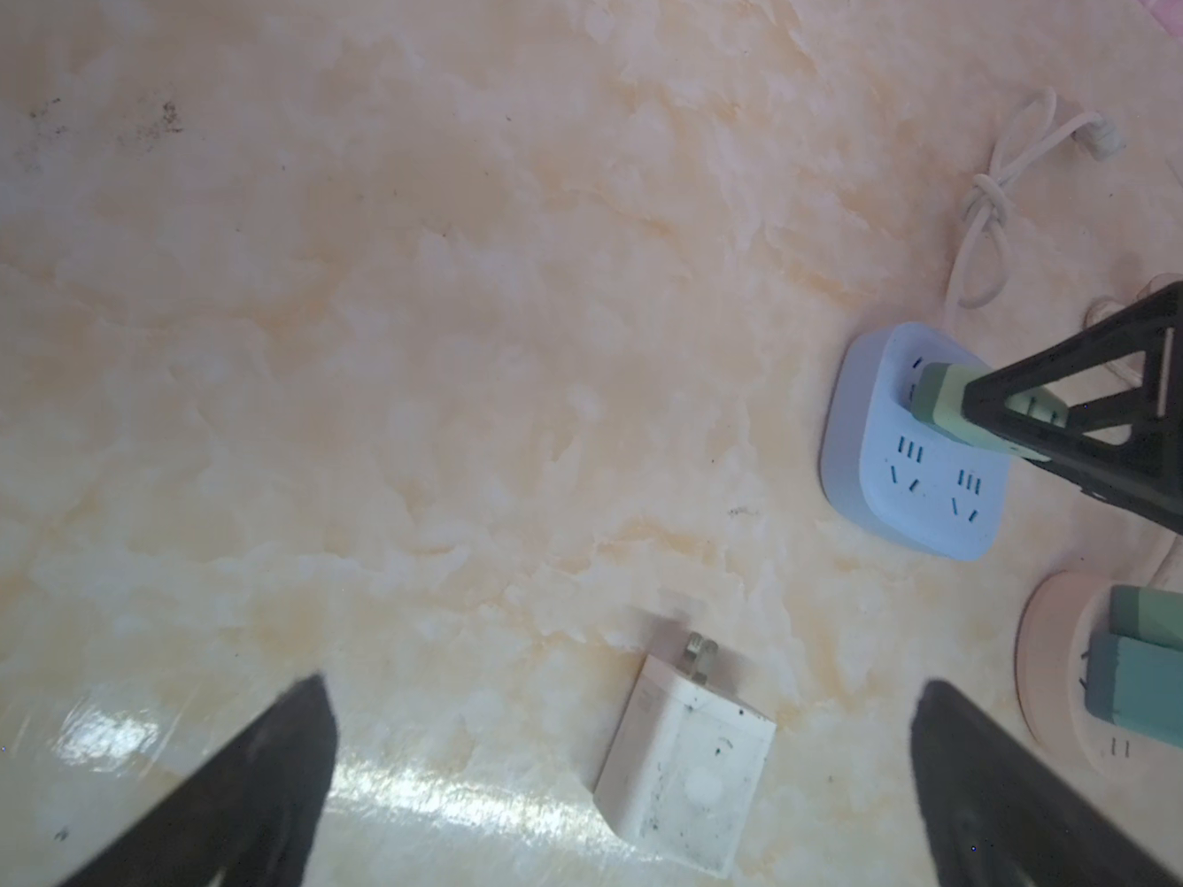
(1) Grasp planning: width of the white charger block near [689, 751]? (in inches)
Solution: ~2.3 inches
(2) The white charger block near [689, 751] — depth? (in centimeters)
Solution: ~22.4 centimeters
